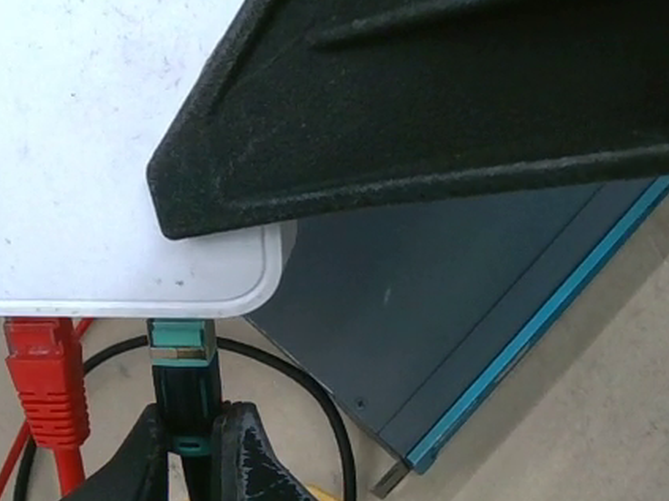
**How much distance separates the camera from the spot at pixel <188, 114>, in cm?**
10.0 centimetres

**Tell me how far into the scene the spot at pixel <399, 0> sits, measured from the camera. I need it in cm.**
9.1 centimetres

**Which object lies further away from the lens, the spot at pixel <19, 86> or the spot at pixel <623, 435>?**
The spot at pixel <623, 435>

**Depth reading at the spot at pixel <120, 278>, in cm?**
11.5 centimetres

